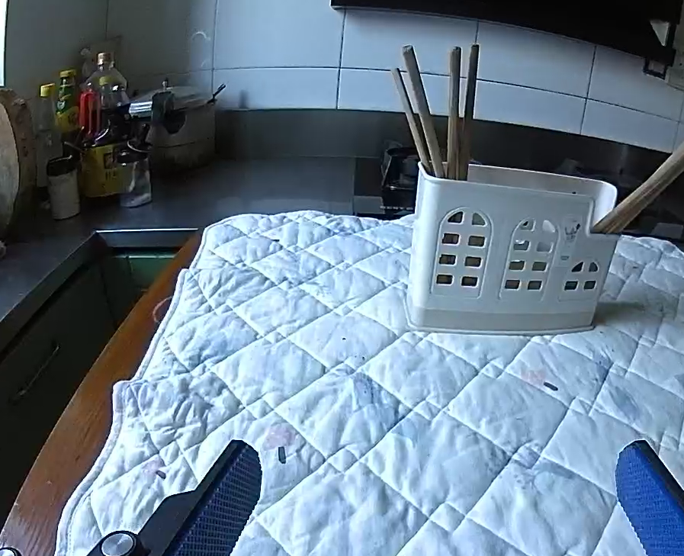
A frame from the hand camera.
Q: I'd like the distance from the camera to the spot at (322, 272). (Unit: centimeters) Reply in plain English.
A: Roughly 52.9 centimeters from the viewpoint.
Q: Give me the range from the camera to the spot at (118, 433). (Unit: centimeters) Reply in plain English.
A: Depth: 30.2 centimeters.
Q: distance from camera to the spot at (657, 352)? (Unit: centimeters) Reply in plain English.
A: It's about 38.4 centimeters away.
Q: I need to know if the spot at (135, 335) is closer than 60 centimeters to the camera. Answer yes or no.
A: Yes.
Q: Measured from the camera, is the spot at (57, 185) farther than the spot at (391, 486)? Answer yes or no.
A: Yes.
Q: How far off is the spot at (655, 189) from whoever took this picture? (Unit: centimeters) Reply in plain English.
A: Maybe 33.0 centimeters.
